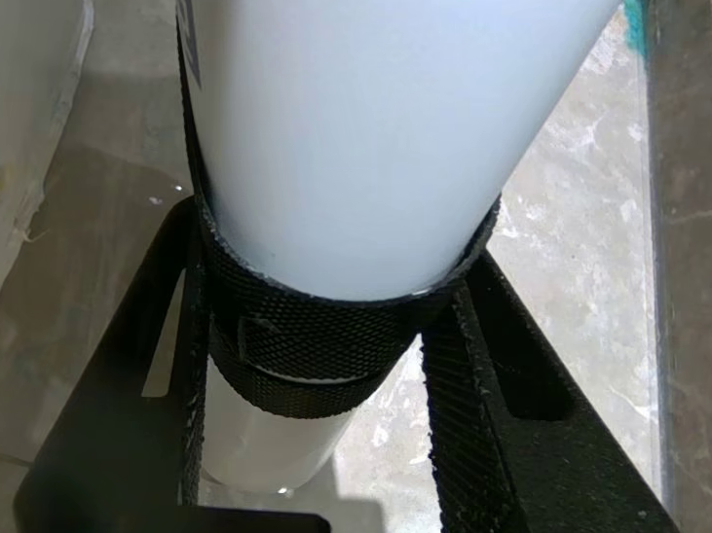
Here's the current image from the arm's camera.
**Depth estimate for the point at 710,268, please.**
The point at 710,268 sits about 327 millimetres away.

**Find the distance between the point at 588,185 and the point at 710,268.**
Estimated: 73 millimetres.

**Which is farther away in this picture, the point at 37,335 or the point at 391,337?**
The point at 37,335 is further away.

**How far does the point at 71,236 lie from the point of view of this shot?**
Looks like 261 millimetres.

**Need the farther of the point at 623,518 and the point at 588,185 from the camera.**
The point at 588,185, I'd say.

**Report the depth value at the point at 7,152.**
230 millimetres, roughly.

